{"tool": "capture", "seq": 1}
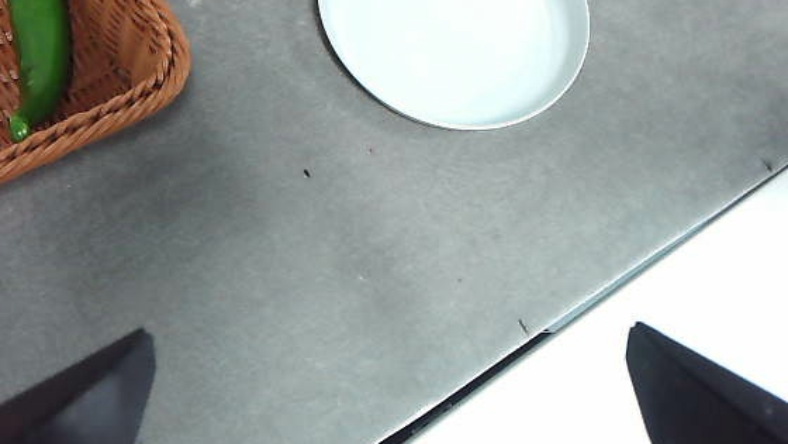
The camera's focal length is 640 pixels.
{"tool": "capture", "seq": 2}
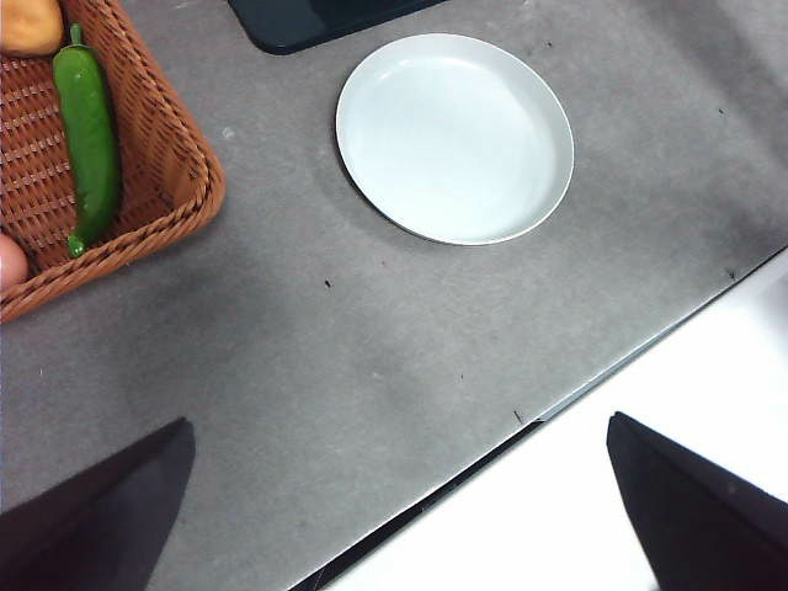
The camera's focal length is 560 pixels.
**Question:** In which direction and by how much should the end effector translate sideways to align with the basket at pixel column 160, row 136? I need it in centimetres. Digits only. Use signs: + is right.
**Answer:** -15.2

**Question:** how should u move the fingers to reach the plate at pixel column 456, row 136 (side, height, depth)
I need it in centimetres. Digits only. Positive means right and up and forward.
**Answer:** (4.1, 3.5, 35.5)

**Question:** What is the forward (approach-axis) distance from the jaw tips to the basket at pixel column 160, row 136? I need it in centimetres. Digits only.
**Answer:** 25.7

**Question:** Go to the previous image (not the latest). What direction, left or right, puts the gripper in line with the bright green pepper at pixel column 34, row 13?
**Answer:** left

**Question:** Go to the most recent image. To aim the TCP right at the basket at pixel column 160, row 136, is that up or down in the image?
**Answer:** up

